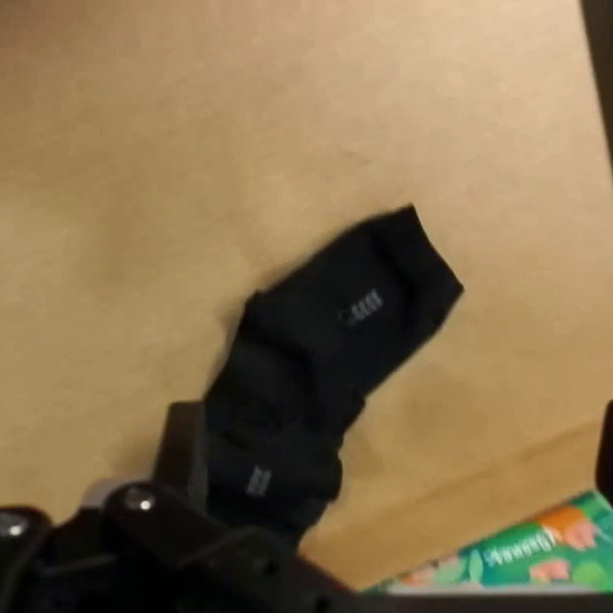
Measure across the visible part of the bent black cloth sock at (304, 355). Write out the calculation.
True size ≈ 7.8 cm
Opposite edges: (241, 316), (369, 395)
Size in pixels = √((369 − 241)² + (395 − 316)²) = 150 px
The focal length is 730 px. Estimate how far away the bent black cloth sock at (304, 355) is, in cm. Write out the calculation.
Depth = focal length × true size / size in pixels = 730 × 7.8 / 150 = 38.0 cm
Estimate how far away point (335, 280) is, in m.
0.351
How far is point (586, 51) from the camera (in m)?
0.348
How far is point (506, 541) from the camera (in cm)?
38.3
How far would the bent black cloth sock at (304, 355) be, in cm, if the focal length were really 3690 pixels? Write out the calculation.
Depth = focal length × true size / size in pixels = 3690 × 7.8 / 150 = 191.9 cm
